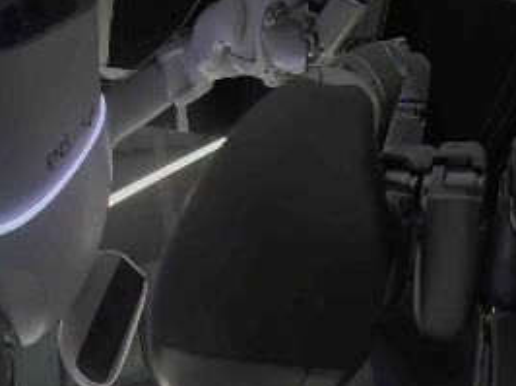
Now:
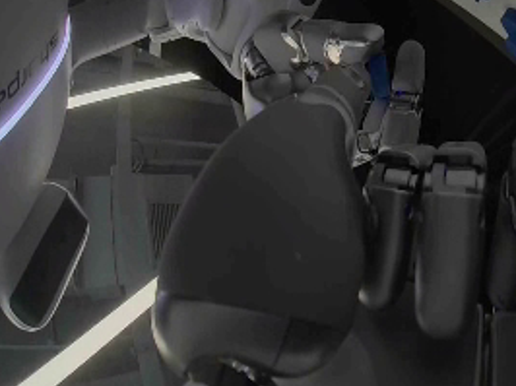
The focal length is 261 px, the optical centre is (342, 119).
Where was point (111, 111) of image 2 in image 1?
[153, 197]
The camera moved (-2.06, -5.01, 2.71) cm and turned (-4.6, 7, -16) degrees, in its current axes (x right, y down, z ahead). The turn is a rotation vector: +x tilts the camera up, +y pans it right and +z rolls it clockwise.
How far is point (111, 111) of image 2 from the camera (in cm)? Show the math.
Same point in image 1: (153, 197)
Lens distortion: too large to triangulate
Estimated depth ~ 180.3 cm
